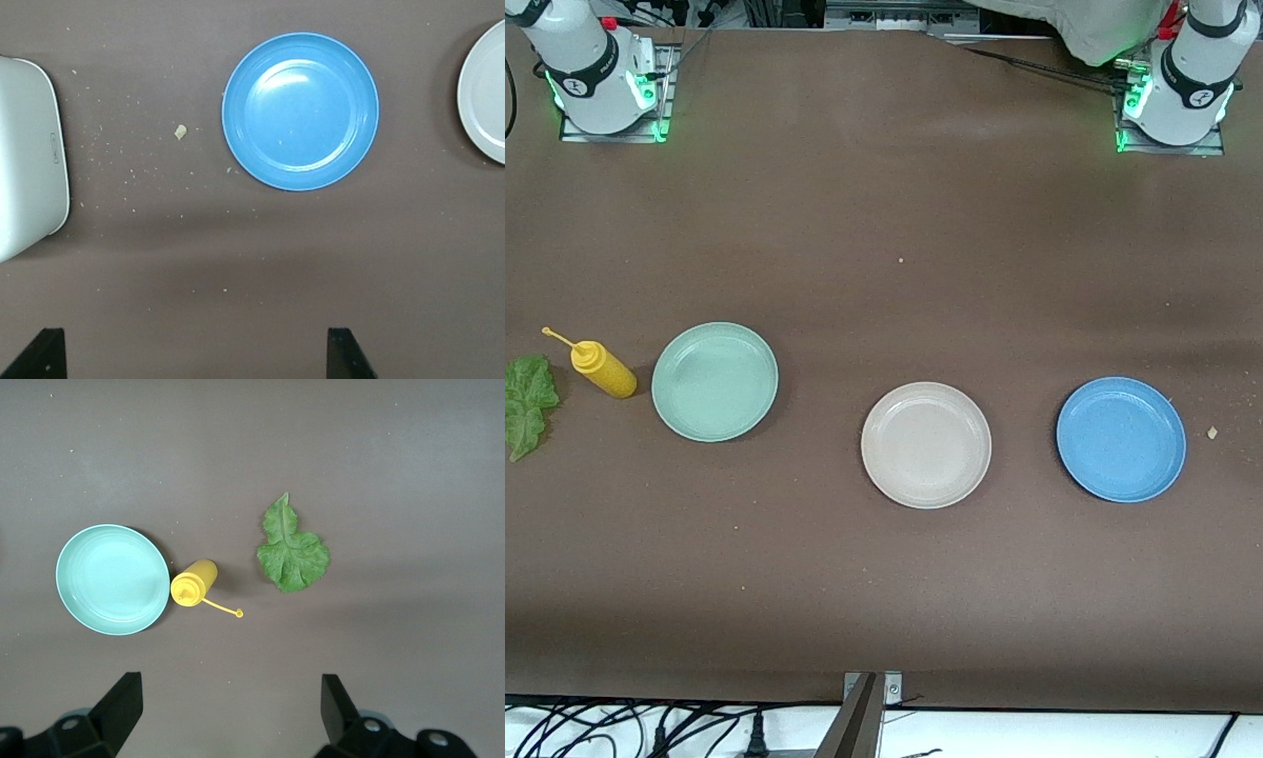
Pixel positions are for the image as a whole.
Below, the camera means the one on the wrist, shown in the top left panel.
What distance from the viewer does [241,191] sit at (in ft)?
1.970

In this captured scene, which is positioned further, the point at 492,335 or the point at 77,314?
the point at 492,335

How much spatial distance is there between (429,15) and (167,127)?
369 millimetres

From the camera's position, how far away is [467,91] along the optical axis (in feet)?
1.902

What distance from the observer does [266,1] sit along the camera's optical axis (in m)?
0.559

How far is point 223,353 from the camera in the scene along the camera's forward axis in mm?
641

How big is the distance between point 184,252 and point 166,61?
258mm

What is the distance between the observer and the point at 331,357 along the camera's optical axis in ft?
0.488

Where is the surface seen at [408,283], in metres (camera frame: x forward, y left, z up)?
(0.638, -0.216, -0.130)

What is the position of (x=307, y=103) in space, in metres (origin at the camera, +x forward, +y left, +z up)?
(0.576, -0.071, 0.112)

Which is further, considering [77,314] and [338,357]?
[77,314]

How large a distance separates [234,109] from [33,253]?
1.117 feet

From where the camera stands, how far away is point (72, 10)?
545mm

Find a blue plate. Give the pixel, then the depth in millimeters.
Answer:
(301, 111), 578 millimeters

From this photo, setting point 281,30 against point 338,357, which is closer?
point 338,357

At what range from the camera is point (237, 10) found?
1.832 feet

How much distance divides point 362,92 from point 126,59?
1.007ft

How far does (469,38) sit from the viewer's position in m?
0.584

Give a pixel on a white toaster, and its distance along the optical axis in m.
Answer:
[29,154], 0.463 m
